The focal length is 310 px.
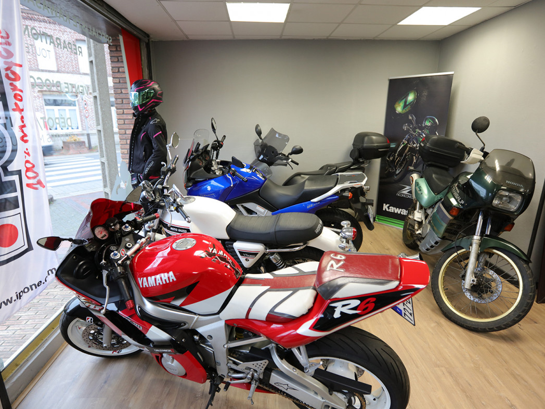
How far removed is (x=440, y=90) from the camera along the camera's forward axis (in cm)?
366

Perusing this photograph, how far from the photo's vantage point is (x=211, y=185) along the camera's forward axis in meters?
2.74

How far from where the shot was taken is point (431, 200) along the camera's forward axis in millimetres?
2692

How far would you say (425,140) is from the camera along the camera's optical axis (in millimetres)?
2980

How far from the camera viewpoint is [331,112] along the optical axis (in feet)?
14.1

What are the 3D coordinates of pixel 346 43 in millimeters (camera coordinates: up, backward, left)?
(2079, -4050, -961)

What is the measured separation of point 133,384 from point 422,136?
12.8ft

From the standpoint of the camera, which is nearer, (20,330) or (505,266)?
(20,330)

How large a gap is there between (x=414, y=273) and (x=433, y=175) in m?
2.01

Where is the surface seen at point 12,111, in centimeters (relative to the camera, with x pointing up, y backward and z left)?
(38, -125, 106)

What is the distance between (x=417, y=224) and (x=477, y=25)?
2285 mm

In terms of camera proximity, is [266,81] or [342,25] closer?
[342,25]

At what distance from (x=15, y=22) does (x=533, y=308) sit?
3511mm

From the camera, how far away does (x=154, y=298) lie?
1217mm

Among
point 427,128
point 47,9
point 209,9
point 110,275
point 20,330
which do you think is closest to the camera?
point 110,275

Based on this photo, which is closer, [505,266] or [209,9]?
[505,266]

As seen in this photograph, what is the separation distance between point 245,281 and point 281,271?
18cm

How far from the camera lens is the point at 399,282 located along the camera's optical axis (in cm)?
103

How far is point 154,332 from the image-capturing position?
128 centimetres

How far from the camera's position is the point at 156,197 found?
158 centimetres

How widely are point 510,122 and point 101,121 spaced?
13.9 ft

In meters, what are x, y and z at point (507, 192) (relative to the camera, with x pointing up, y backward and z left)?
(0.07, -1.87, -1.42)

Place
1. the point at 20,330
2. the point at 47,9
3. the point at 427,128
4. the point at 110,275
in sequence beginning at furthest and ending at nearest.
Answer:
1. the point at 427,128
2. the point at 47,9
3. the point at 20,330
4. the point at 110,275
